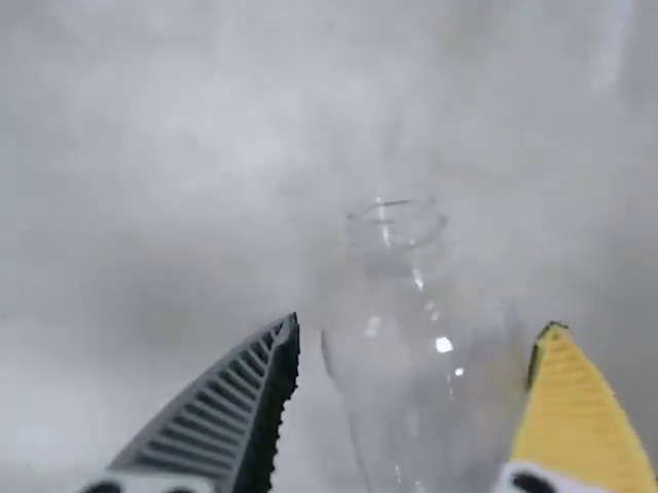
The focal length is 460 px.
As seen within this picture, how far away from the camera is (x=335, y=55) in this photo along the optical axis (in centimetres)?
10.8

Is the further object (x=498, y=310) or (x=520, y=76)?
(x=498, y=310)

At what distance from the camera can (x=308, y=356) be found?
139mm

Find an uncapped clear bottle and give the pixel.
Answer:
(411,350)

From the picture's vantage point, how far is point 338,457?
0.159 meters

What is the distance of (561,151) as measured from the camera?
12.0 centimetres

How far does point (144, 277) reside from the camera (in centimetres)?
12.8

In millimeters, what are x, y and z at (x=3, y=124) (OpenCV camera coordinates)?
(-78, -29, 111)

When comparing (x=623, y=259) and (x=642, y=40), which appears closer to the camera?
(x=642, y=40)

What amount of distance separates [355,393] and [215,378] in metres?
0.057

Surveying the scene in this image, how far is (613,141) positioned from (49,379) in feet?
0.571

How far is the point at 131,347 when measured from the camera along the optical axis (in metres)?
0.138

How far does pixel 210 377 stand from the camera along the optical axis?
0.098 metres

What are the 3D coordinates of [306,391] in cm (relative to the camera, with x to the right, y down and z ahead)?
(-0.8, 4.5, 14.5)

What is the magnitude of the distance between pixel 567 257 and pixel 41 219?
0.143 m

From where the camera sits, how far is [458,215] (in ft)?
0.412
